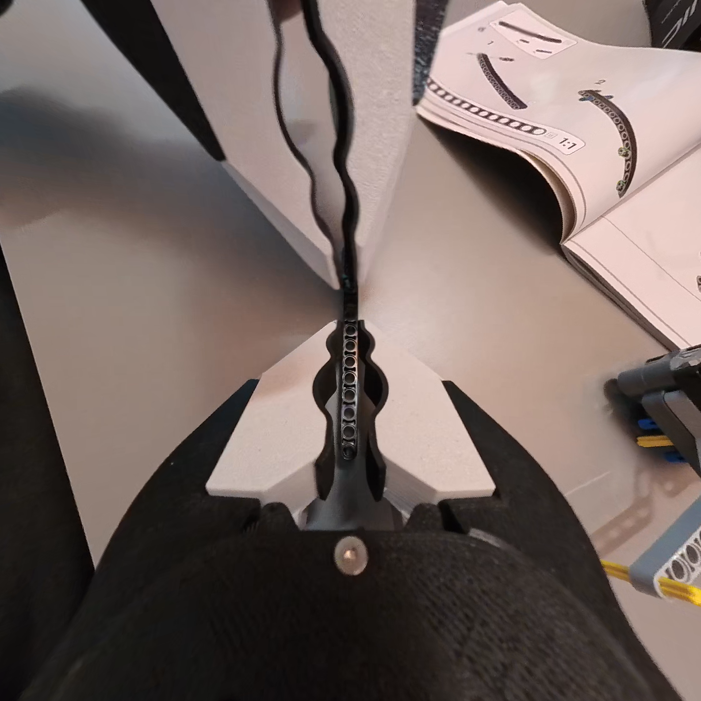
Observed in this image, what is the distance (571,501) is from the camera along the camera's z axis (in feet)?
0.43

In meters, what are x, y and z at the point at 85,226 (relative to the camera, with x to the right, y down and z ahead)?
(-0.156, -0.073, 0.174)

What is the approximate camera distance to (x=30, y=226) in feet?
0.57

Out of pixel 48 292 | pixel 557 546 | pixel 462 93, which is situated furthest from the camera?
pixel 462 93

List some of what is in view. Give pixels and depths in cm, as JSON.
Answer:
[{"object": "beam", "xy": [349, 386], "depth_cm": 13.9}]

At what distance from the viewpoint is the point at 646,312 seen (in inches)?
6.04

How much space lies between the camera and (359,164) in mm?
95

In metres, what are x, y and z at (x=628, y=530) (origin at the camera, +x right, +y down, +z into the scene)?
(0.122, 0.079, 0.129)

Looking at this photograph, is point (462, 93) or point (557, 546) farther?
point (462, 93)

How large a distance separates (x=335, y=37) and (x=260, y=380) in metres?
0.10

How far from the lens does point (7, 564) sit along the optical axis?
0.419ft

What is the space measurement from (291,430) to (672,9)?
36.4 cm

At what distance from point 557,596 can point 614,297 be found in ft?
0.56

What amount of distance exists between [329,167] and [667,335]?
0.21 m

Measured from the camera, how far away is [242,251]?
0.17 metres

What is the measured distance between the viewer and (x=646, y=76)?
0.543 ft

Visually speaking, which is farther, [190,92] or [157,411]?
[157,411]

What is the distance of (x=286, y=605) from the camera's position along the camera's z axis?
44mm
